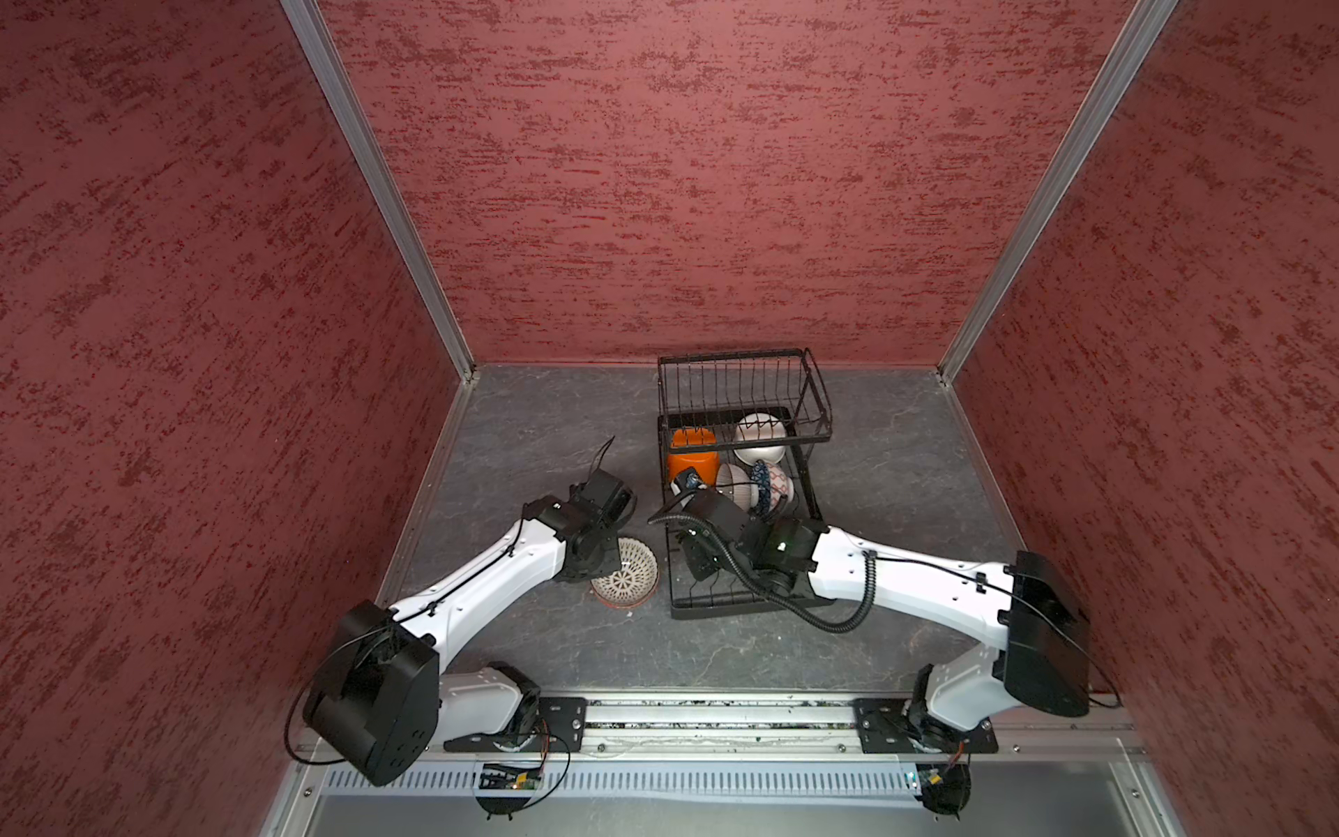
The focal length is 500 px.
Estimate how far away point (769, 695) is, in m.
0.78
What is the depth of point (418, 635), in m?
0.43
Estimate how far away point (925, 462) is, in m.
1.07
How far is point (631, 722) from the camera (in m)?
0.77
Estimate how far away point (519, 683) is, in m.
0.65
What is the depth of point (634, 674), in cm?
80.0
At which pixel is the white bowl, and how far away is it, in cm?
(772, 455), 100.7 cm
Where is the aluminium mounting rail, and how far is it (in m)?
(616, 726), 0.763 m
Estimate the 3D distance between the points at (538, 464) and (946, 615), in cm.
81.1
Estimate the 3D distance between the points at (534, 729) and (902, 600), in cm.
56.2
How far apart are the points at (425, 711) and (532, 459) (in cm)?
66.5
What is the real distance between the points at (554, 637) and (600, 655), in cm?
8.4
